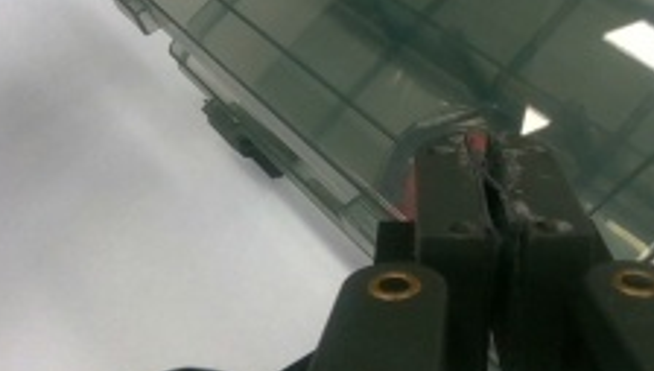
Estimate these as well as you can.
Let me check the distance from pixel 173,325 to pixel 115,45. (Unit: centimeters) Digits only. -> 16.4
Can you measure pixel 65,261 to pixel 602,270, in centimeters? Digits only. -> 26.8
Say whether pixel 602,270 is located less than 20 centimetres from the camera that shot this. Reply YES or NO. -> YES.
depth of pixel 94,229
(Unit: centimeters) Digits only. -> 29.6
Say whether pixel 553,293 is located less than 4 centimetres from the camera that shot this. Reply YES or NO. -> NO.
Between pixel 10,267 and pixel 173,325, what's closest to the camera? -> pixel 173,325
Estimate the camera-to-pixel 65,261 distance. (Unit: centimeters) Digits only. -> 29.6
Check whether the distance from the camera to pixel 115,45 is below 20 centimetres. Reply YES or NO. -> NO.
